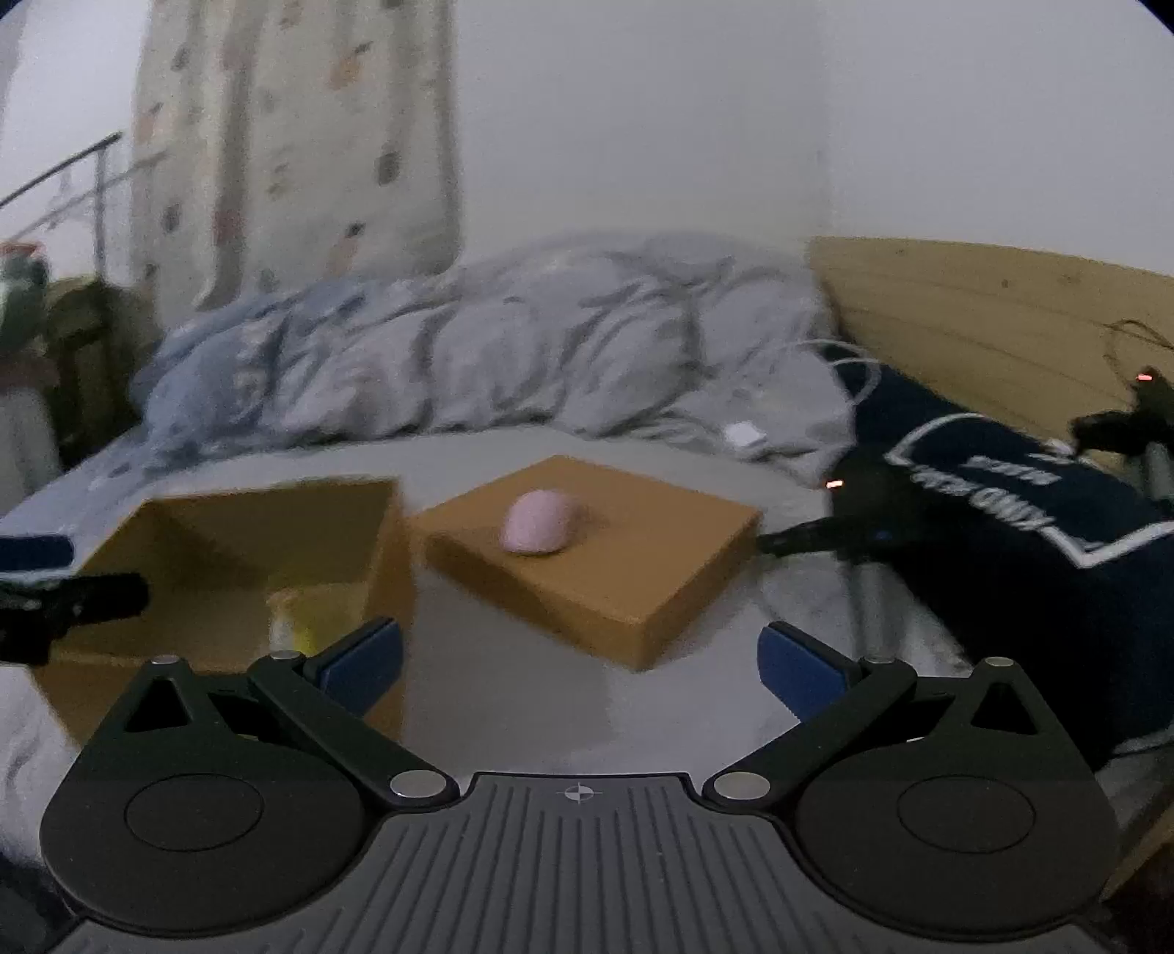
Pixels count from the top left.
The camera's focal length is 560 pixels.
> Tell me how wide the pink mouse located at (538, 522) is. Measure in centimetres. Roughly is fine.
Close to 6 centimetres.
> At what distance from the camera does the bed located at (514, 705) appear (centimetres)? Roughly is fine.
Close to 39 centimetres.
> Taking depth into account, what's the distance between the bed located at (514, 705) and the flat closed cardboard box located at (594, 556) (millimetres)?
Around 158 millimetres.
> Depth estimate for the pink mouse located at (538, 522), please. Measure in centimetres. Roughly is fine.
Roughly 51 centimetres.
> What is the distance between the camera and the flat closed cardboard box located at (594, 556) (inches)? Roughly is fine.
I'd say 20 inches.
